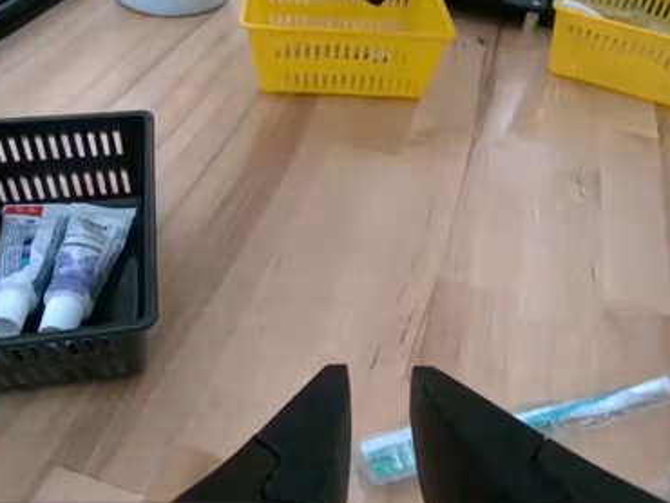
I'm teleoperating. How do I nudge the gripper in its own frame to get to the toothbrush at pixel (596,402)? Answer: Right 11.8 cm, down 8.9 cm and forward 15.1 cm
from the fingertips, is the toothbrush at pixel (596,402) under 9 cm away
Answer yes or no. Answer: No
